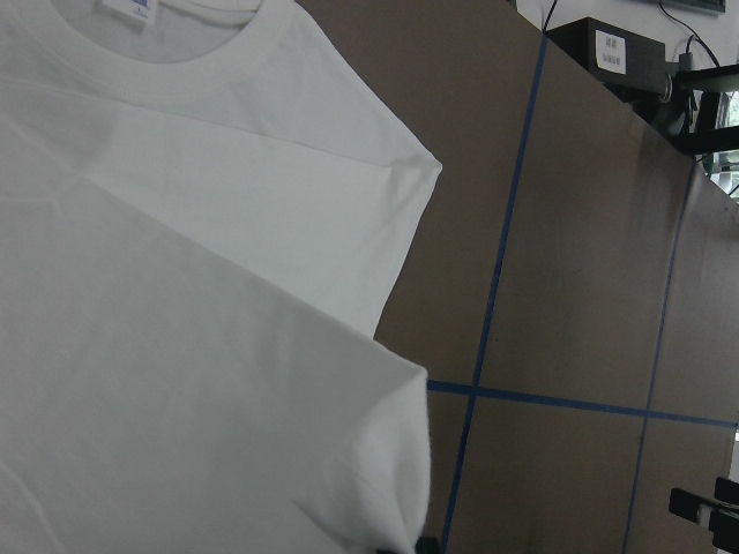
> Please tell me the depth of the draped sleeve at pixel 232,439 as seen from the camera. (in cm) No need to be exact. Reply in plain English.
In camera coordinates, the draped sleeve at pixel 232,439 has a depth of 24 cm.
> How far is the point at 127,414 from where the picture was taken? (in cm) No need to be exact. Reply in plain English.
Relative to the camera, the point at 127,414 sits at a depth of 27 cm.
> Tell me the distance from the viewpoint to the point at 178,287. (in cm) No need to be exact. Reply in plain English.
The depth of the point at 178,287 is 31 cm.
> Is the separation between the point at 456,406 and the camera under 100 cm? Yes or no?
Yes.
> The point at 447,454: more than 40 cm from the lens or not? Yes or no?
Yes.
